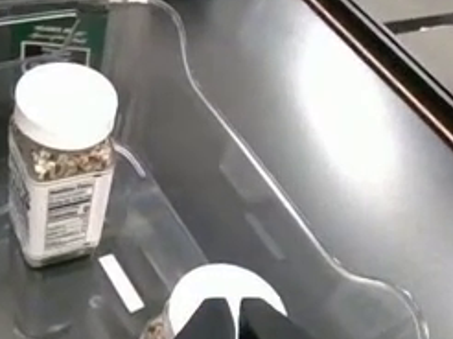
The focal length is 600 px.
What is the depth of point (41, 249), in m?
0.322
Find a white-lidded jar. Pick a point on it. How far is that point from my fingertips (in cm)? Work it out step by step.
Where the fingertips would meet: at (249, 329), depth: about 10.9 cm
White-lidded jar: at (67, 98), depth: about 27.1 cm
Ahead = object depth - fingertip depth = 27.1 - 10.9 = 16.2 cm
Right of the fingertips: about -6.6 cm
Down from the fingertips: about -7.6 cm
Total distance = sqrt(ahead^2 + right^2 + down^2) = sqrt(16.2^2 + (-6.6)^2 + (-7.6)^2) = 19.1 cm
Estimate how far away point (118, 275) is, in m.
0.349
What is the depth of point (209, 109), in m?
0.329
